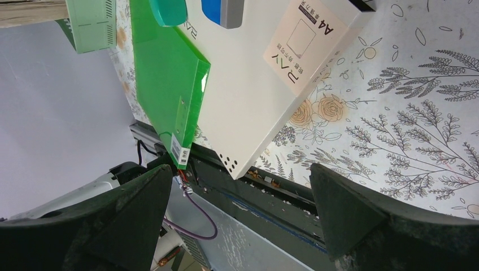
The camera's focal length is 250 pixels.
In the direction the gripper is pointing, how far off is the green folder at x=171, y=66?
I'd say 283 millimetres.
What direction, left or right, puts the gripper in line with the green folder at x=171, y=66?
Left, no doubt.
